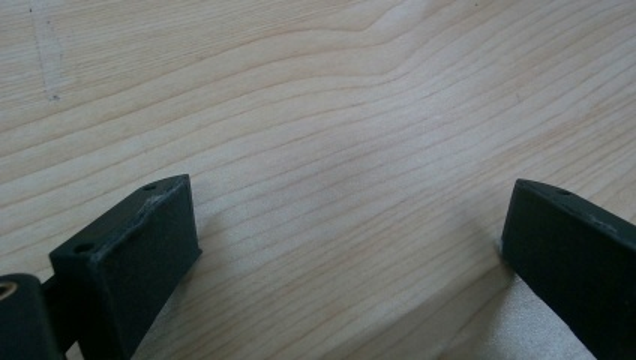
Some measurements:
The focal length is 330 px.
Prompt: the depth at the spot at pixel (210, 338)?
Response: ~8.8 centimetres.

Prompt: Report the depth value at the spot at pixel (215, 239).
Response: ~9.9 centimetres.

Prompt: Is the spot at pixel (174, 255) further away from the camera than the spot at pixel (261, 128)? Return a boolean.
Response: False

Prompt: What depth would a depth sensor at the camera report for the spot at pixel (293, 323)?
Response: ~8.9 centimetres.

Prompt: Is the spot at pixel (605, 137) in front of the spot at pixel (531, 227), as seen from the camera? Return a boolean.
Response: False

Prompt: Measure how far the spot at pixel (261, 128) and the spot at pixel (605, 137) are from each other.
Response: ~12.3 centimetres.

